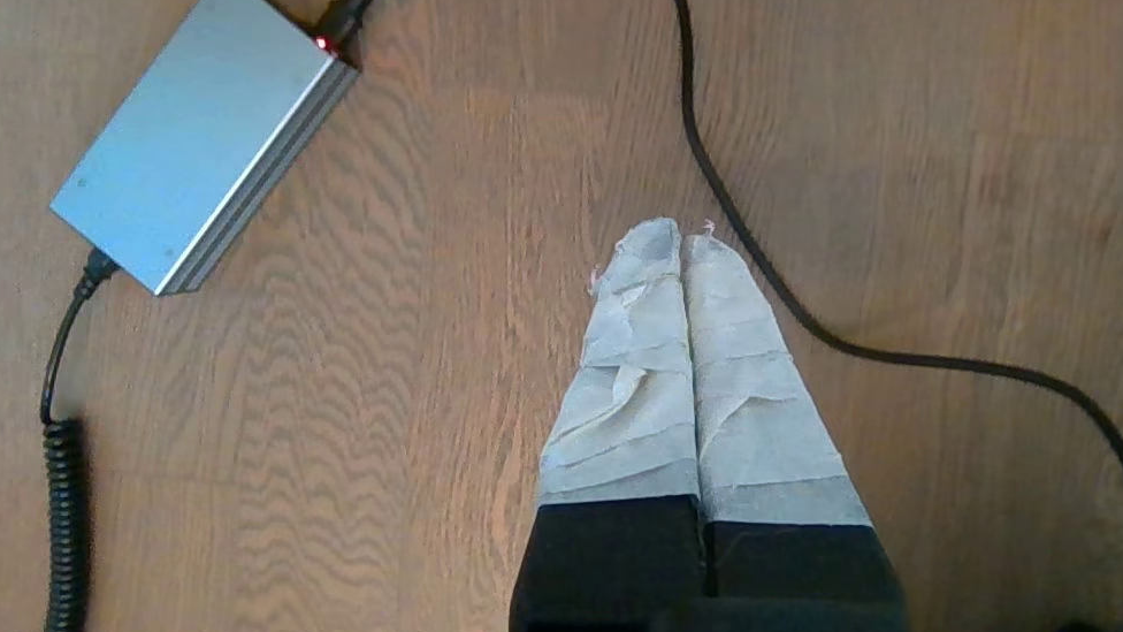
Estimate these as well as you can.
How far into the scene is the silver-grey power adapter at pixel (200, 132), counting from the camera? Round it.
Approximately 53 cm

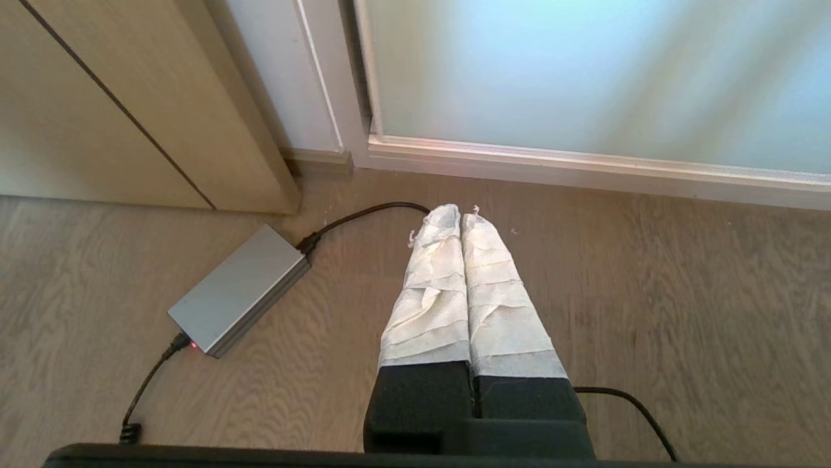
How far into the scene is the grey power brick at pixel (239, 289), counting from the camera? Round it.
Approximately 70 cm

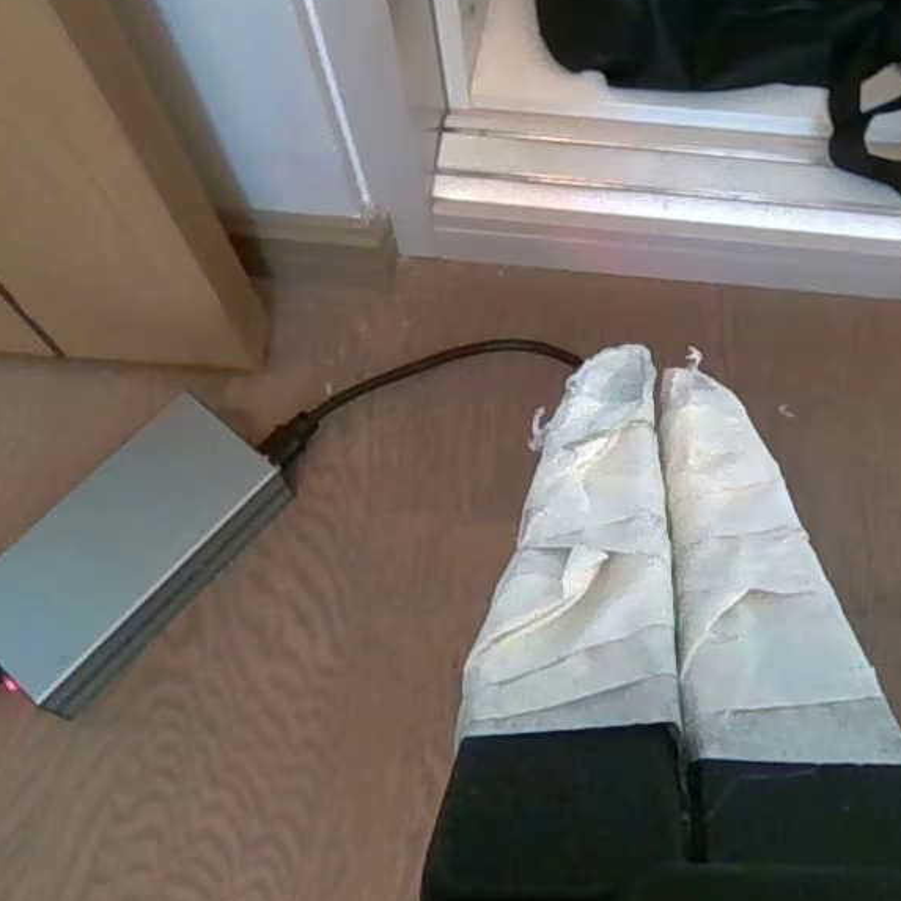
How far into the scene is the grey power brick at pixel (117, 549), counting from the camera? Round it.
Approximately 70 cm

